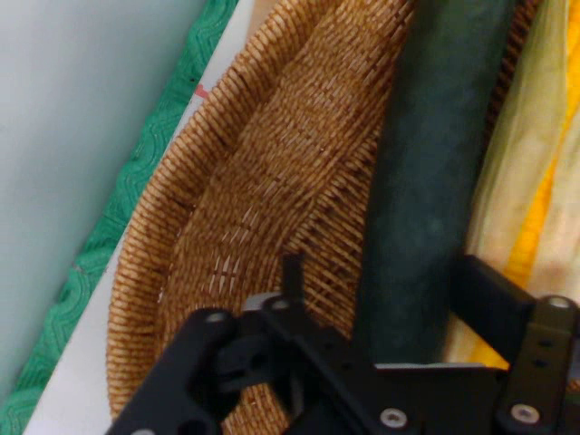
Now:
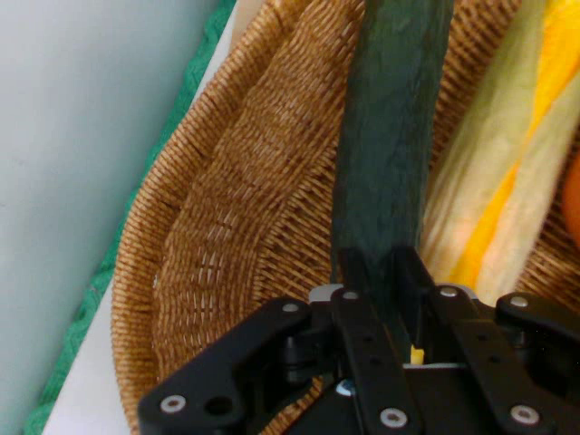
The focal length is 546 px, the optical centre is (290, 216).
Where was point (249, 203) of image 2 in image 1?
[272, 200]
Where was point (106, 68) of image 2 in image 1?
[100, 26]
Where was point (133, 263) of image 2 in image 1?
[137, 276]
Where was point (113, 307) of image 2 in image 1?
[110, 330]
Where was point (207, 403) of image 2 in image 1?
on the gripper
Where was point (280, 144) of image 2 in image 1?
[312, 132]
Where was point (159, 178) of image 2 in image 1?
[171, 171]
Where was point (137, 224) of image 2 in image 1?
[142, 228]
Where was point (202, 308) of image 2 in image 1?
hidden
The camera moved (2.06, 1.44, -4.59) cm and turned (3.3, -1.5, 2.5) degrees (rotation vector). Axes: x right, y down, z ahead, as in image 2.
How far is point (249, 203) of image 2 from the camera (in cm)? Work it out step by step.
In image 1: (272, 200)
Lens distortion: small
Corrected for the turn = (272, 200) rotated by (-3.3, 1.5, -2.5) degrees = (286, 232)
Disparity in x = 286 − 249 = 37 px
Pixels from centre = 286 − 290 = -4 px
Depth = (focal length × move right − pixels from centre × move ahead) / disparity = (546 × 2.06 − (-4) × (-4.59)) / 37 = (1124.76 − 18.36) / 37 = 1106.4 / 37 = 29.9 cm
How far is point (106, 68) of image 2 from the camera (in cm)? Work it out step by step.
In image 1: (100, 26)
Lens distortion: small
Corrected for the turn = (100, 26) rotated by (-3.3, 1.5, -2.5) degrees = (112, 70)
Disparity in x = 112 − 106 = 6 px, too small to triangulate
Estimated depth ≈ 49.0 cm
